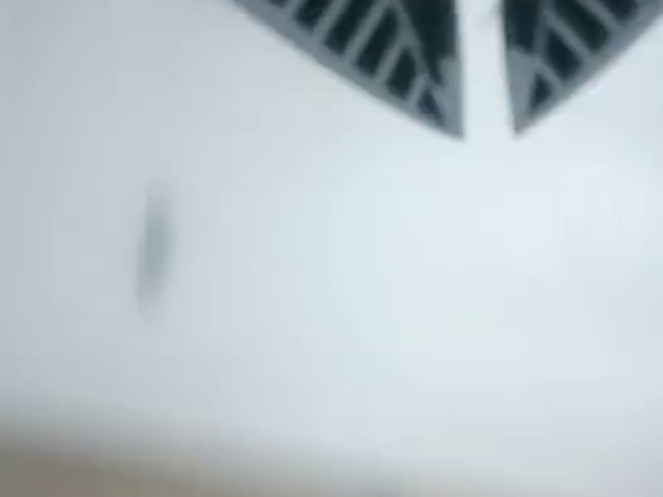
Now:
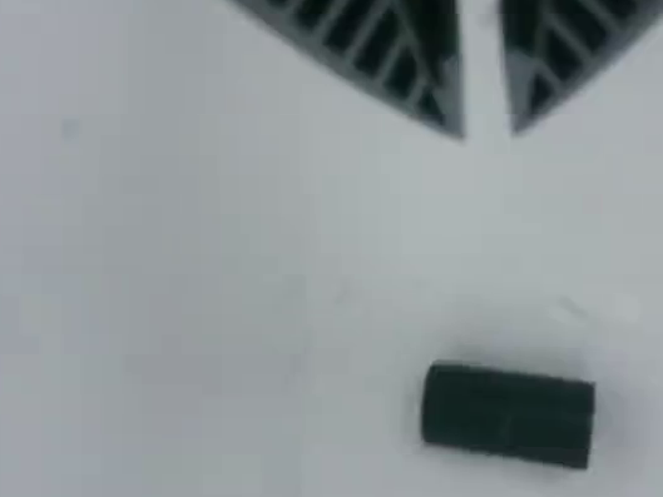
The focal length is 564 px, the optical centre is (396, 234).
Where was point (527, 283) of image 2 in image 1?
out of view
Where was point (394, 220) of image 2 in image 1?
[566, 451]
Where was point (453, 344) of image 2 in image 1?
out of view
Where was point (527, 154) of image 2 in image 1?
out of view
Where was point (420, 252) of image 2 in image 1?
[588, 479]
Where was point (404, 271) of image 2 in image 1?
[575, 494]
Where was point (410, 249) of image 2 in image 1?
[580, 477]
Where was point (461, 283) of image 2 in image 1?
out of view
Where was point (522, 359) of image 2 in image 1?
out of view
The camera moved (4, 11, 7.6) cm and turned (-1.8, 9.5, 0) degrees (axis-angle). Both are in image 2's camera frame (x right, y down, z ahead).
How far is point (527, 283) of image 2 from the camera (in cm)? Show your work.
In image 1: out of view, so can't triangulate
Depth ~ 23.2 cm
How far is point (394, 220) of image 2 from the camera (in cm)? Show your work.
In image 1: (566, 451)
Lens distortion: small
Without the rotation = (566, 451) rotated by (1.8, -9.5, 0) degrees = (467, 424)
Disparity in y = 424 - 220 = 204 px
Pixels from centre = 424 - 234 = 190 px
Depth = (focal length * move down - pixels from centre * move ahead) / disparity = (564 * 11 - 190 * 7.6) / 204 = (6204 - 1444) / 204 = 4760 / 204 = 23.3 cm
